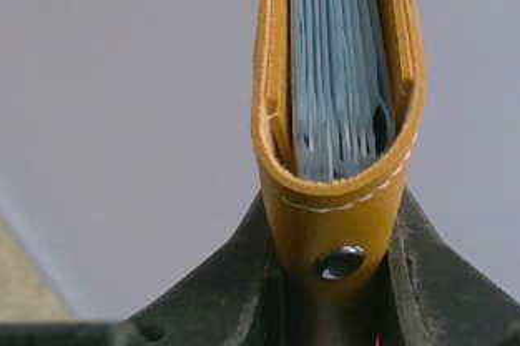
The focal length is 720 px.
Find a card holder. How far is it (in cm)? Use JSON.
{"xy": [338, 65], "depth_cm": 10.1}
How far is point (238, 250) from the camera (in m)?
0.103
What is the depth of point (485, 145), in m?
0.720
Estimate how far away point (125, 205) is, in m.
0.720
